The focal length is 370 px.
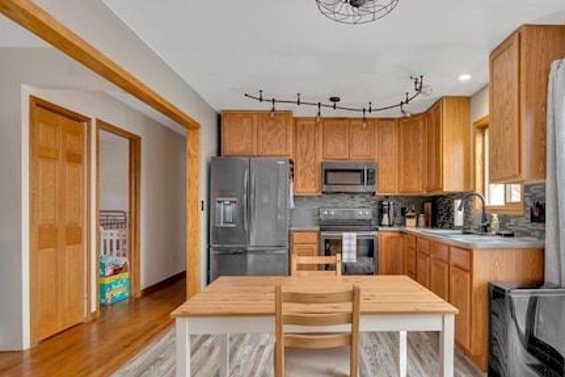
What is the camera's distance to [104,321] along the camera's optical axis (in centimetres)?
399

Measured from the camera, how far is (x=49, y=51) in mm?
3320

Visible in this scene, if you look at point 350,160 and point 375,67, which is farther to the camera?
point 350,160

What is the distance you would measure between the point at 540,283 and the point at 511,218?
843 millimetres

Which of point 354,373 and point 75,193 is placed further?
point 75,193

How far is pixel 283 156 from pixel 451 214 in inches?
87.2

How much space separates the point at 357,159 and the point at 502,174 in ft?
7.78

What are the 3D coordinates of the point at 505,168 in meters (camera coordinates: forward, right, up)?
(2.70, 1.71, 0.15)

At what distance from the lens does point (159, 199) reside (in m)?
5.59

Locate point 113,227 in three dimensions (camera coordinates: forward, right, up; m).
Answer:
(7.55, -3.17, -0.78)

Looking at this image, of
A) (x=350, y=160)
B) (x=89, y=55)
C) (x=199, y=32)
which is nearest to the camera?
(x=89, y=55)

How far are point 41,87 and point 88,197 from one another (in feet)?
3.81

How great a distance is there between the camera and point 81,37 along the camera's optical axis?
2282mm

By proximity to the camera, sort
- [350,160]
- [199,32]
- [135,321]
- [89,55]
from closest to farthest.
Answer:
[89,55]
[199,32]
[135,321]
[350,160]

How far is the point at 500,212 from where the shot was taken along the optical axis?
3.33 metres

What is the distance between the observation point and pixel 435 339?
3.12m

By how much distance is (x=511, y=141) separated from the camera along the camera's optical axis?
2599mm

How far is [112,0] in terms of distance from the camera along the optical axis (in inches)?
97.3

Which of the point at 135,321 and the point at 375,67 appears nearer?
the point at 375,67

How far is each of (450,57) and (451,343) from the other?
2388mm

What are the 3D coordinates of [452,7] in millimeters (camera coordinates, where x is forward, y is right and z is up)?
(2287, 1062, 1112)

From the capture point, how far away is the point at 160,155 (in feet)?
18.7

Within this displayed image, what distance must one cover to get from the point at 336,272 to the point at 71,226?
109 inches
